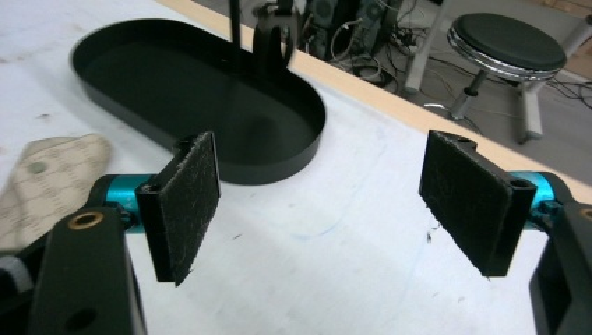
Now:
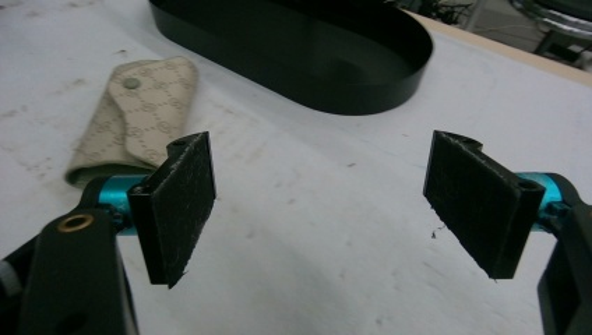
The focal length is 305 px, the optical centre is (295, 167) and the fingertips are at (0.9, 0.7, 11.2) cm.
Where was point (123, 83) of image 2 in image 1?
[29, 166]
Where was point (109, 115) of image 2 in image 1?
[11, 200]
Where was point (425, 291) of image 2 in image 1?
out of view
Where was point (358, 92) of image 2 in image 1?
[264, 162]
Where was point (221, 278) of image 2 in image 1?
out of view
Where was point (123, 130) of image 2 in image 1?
[21, 218]
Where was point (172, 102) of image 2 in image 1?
[76, 184]
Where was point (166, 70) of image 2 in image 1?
[75, 150]
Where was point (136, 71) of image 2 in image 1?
[43, 154]
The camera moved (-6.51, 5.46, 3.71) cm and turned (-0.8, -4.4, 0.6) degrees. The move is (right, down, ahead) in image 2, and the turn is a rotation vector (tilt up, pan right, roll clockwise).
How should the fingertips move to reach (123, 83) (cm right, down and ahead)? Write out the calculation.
In image 1: (29, 166)
Lens distortion: small
With the camera's turn undone = (29, 166) rotated by (0.8, 4.4, -0.6) degrees = (68, 164)
Shift in y = 164 - 83 = 81 px
Pixels from centre = 164 - 167 = -3 px
Depth = (focal length * move down - pixels from centre * move ahead) / shift = (305 * 5.46 - (-3) * 3.71) / 81 = (1665.3 - (-11.13)) / 81 = 1676.43 / 81 = 20.7 cm
Right of the camera ~ -11.8 cm
Down from the camera ~ -5.8 cm
From the fingertips = (right, down, depth) - fingertips = (-11.8, -5.8, 20.7) - (0.9, 0.7, 11.2) = (-12.7, -6.5, 9.5) cm
Is that point where the fingertips would close? no
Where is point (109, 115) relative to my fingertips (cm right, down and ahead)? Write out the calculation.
In image 1: (11, 200)
Lens distortion: small
With the camera's turn undone = (11, 200) rotated by (0.8, 4.4, -0.6) degrees = (53, 196)
Shift in y = 196 - 115 = 81 px
Pixels from centre = 196 - 167 = 29 px
Depth = (focal length * move down - pixels from centre * move ahead) / shift = (305 * 5.46 - 29 * 3.71) / 81 = (1665.3 - 107.59) / 81 = 1557.71 / 81 = 19.2 cm
Right of the camera = (x - centre x) * depth / focal length = (109 - 295) * 19.2 / 305 = -11.7 cm
Down from the camera = (y - centre y) * depth / focal length = (115 - 167) * 19.2 / 305 = -3.3 cm
From the fingertips = (right, down, depth) - fingertips = (-11.7, -3.3, 19.2) - (0.9, 0.7, 11.2) = (-12.6, -4.0, 8.0) cm
Is that point where the fingertips would close? no
